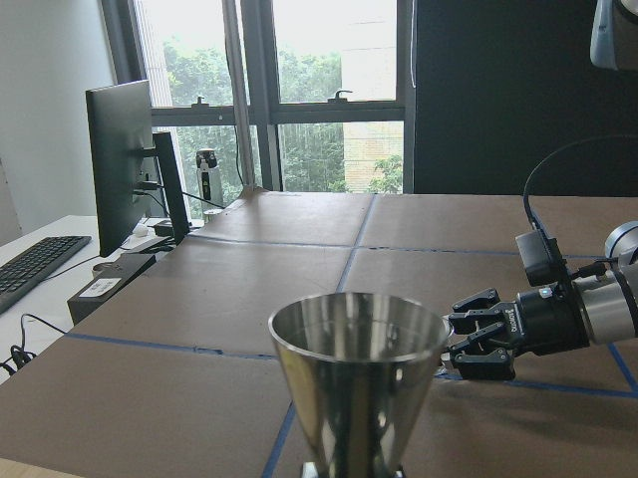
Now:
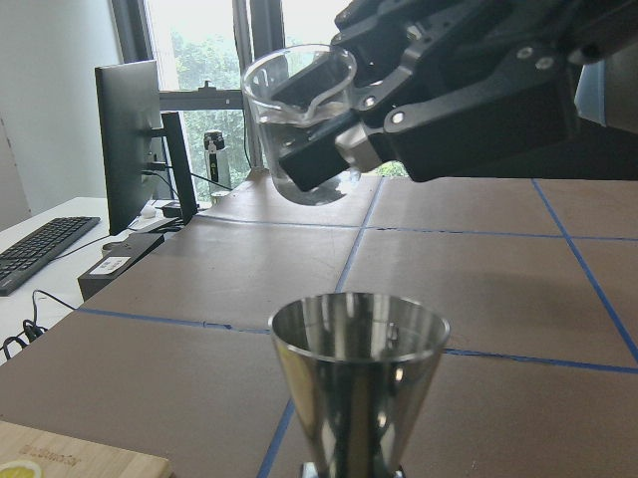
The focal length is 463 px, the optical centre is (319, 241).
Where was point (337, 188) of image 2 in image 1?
moved
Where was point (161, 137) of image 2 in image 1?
[154, 157]
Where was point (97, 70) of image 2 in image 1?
[87, 93]
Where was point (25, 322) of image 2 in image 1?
[13, 347]
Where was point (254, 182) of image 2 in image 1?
[246, 201]
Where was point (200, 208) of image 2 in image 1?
[193, 226]
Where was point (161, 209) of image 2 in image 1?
[154, 228]
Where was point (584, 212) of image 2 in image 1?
[575, 230]
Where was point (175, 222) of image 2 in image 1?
[167, 241]
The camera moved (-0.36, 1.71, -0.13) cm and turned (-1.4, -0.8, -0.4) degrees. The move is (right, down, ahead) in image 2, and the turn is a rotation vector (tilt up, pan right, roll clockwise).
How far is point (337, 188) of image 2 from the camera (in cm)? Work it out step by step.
Match in image 1: it moved, so can't triangulate
Depth by eye: about 20.6 cm
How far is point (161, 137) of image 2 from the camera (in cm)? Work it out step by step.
Match in image 1: (154, 157)
Lens distortion: small
Without the rotation = (154, 157) rotated by (1.4, 0.8, 0.4) degrees = (161, 145)
Disparity in y = 145 - 137 = 8 px, too small to triangulate
Depth by eye: about 116.9 cm
